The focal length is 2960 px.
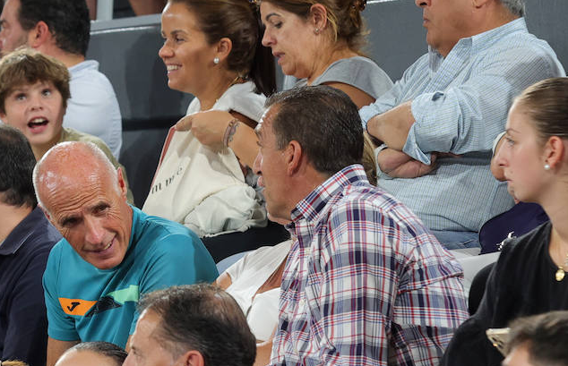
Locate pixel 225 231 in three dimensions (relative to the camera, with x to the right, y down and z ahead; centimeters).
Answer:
(-16, 13, 789)

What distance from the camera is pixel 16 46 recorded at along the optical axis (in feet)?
31.8

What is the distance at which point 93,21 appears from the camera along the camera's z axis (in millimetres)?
10996

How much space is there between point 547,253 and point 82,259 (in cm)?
172

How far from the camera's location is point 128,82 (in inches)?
408

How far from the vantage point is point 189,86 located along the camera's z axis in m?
8.30

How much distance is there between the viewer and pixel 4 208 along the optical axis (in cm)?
756

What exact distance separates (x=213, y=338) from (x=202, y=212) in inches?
114

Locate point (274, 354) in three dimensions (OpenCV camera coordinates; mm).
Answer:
(-19, 341, 5865)

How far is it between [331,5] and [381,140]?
65 cm

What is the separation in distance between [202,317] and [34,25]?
4.71m

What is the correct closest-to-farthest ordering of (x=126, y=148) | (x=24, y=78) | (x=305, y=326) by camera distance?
(x=305, y=326) → (x=24, y=78) → (x=126, y=148)

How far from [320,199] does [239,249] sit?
2.03 metres

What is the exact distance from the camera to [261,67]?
27.1ft

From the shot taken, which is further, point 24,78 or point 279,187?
point 24,78

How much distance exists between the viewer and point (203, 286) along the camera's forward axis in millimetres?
5109

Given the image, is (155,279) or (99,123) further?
(99,123)

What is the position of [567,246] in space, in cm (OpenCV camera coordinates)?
(49, 11, 519)

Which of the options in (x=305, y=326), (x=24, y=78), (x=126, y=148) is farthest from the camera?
(x=126, y=148)

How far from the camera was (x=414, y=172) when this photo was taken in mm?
7137

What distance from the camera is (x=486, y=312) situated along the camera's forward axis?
17.3 ft

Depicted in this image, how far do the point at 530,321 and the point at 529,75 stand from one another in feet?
9.49
